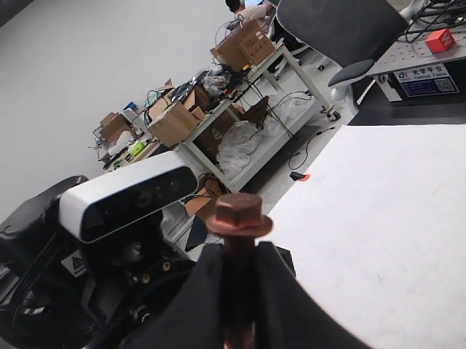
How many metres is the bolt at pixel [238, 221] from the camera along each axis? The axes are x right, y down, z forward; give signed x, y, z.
(0.001, 0.017, 0.095)
